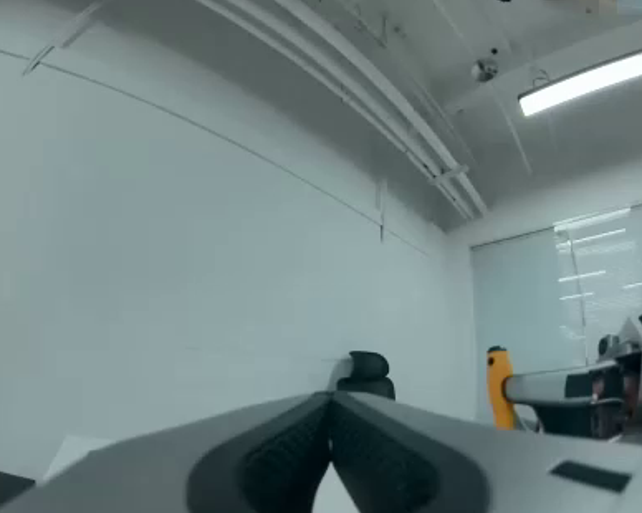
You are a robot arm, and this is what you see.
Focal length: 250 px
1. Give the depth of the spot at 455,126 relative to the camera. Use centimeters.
Close to 266.8 cm.
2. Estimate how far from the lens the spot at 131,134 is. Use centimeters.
It's roughly 96.9 cm from the lens.
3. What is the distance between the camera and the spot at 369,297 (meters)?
Depth: 1.750 m.
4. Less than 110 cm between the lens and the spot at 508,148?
Nope.
